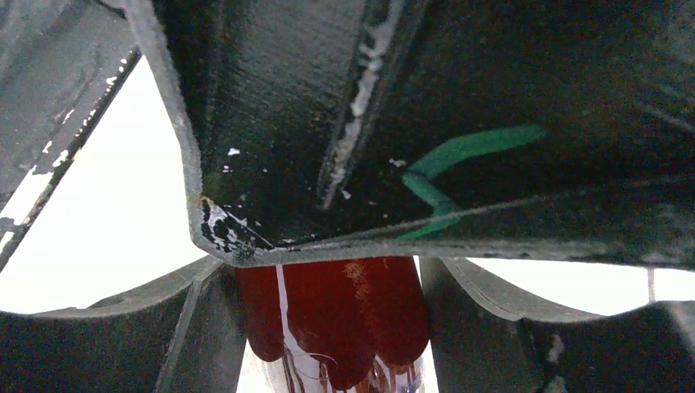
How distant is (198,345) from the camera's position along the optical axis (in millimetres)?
83

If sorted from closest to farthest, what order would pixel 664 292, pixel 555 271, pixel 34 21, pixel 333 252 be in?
1. pixel 333 252
2. pixel 34 21
3. pixel 555 271
4. pixel 664 292

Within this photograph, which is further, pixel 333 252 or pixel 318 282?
pixel 318 282

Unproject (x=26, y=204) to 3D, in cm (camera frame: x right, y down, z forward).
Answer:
(-18.5, 0.5, 19.9)

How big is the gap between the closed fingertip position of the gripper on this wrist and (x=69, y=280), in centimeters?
17.4

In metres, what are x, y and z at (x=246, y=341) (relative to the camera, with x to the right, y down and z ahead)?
(-0.035, 0.048, 0.116)

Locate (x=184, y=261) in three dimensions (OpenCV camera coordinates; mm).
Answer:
(-109, 43, 227)

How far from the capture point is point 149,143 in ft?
0.723

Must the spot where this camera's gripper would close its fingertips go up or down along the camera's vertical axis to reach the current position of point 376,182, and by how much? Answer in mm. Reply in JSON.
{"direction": "up", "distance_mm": 20}

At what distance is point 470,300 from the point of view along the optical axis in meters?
0.077

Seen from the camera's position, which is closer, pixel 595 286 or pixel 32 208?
pixel 32 208

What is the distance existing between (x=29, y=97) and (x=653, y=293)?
1.849 feet

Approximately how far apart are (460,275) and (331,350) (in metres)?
0.040

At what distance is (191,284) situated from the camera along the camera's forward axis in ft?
0.287

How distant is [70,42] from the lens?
0.673 ft

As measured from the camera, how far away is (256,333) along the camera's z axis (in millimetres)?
106

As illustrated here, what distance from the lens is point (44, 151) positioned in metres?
0.201

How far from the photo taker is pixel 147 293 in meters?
0.081

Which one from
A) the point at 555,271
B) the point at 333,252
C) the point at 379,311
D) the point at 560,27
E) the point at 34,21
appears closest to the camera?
the point at 560,27

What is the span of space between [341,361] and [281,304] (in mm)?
22

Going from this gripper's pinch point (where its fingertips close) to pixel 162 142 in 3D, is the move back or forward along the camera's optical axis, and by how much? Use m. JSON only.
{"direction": "forward", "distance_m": 0.074}

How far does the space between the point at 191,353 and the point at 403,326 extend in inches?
2.12

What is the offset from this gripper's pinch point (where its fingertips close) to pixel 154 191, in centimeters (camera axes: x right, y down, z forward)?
(-11.9, -2.1, 7.2)

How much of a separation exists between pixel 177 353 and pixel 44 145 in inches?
7.86

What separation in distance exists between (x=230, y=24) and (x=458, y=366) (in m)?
0.083

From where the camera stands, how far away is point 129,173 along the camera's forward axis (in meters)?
0.217

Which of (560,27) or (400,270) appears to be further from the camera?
(400,270)
